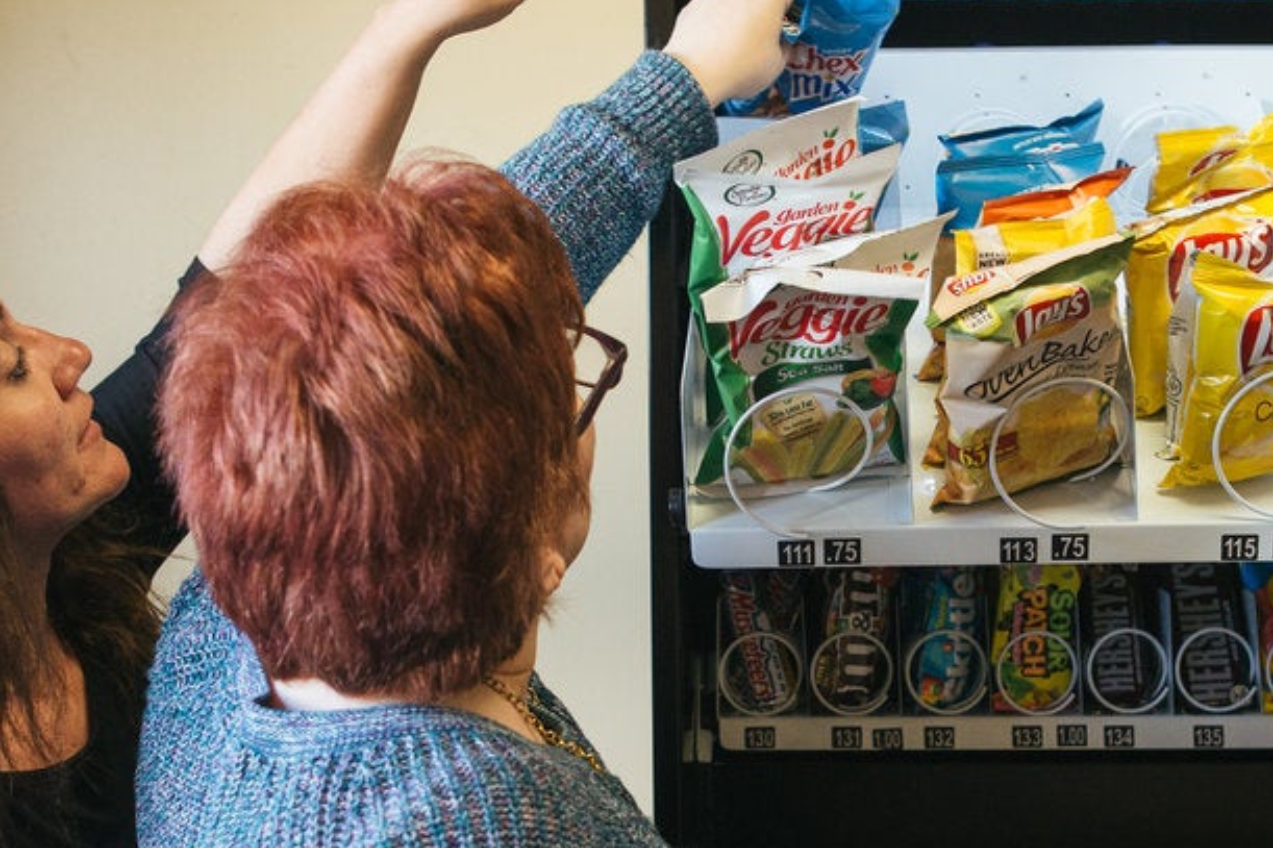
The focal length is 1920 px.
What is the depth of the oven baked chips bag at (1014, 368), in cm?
150.1
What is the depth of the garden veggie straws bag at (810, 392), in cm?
149.7
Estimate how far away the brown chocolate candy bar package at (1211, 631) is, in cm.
173.1
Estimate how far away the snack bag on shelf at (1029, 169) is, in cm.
166.3
